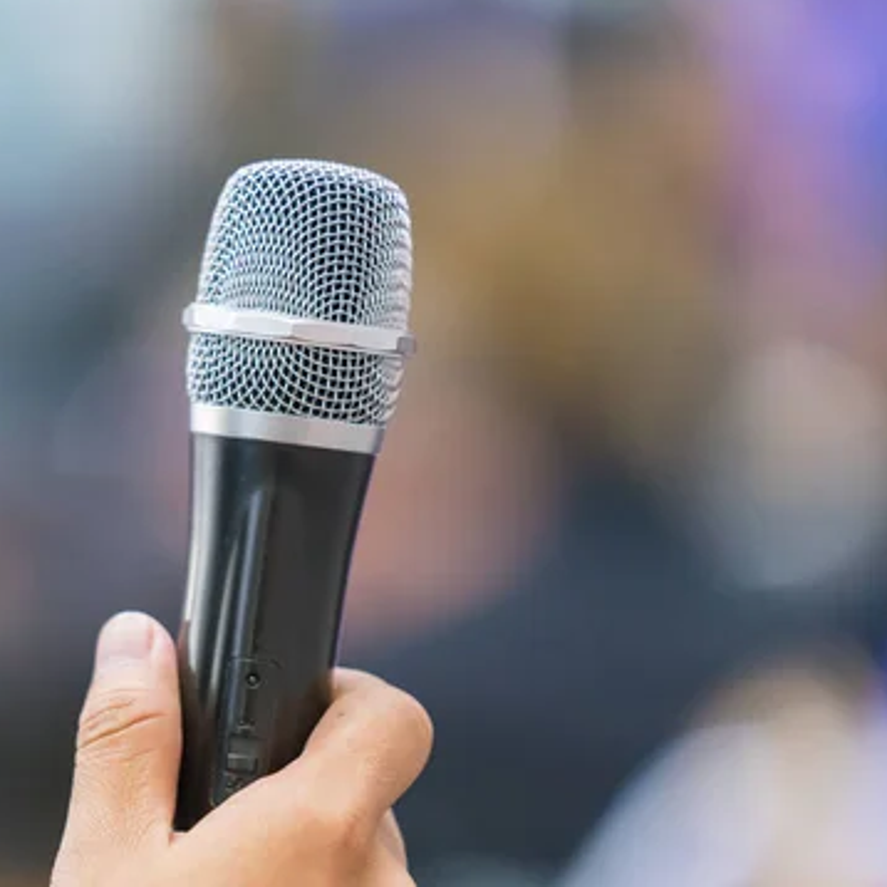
I'm curious how long the silver band on microphone at (298,330) is. A rough figure will do. -> 52 millimetres.
How wide does the black microphone handle measure? A rough figure will do. -> 34 millimetres.
